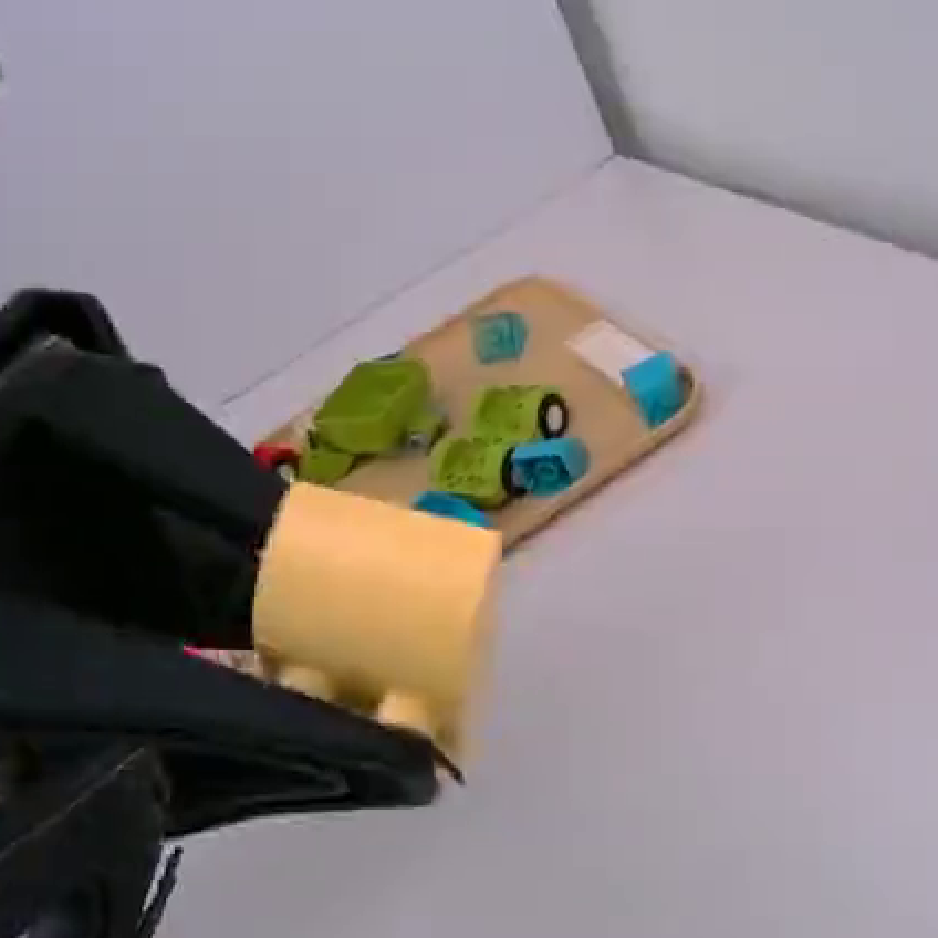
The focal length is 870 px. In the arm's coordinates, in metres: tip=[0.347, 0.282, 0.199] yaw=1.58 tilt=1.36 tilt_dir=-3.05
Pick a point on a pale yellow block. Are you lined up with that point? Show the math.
Pale yellow block: at (379, 605)
Spot straight below the gripper: below the picture
Gap right in the picture ~ -0.027 m
Gap up in the picture ~ 0.029 m
Picture right, in the arm's axes = (cos(yaw), sin(yaw)) = (cos(1.58), sin(1.58)) = (-0.009, 1.000)
Picture up, in the arm's axes = (-sin(yaw), cos(yaw)) = (-1.000, -0.009)
Move = gap right * picture right + gap up * picture up = -0.027 * (-0.009, 1.000) + 0.029 * (-1.000, -0.009) = (-0.029, -0.027) m
New position = tip + move = (0.347, 0.282) + (-0.029, -0.027) = (0.318, 0.255) m
Distance to move = sqrt((-0.029)**2 + (-0.027)**2) = 0.040 m
Lined up (within 0.02 m)? 0.040 >= 0.02, so no
